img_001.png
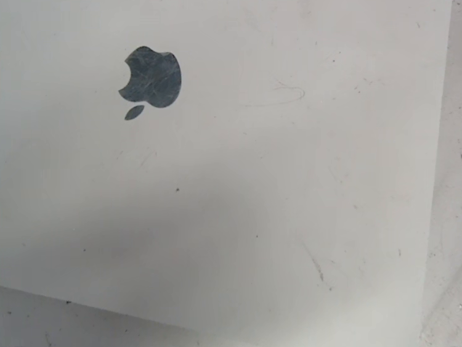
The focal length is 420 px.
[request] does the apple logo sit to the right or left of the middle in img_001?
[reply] left
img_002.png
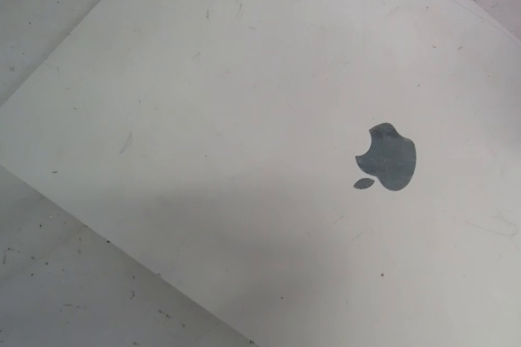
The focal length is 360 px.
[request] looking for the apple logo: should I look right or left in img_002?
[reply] right
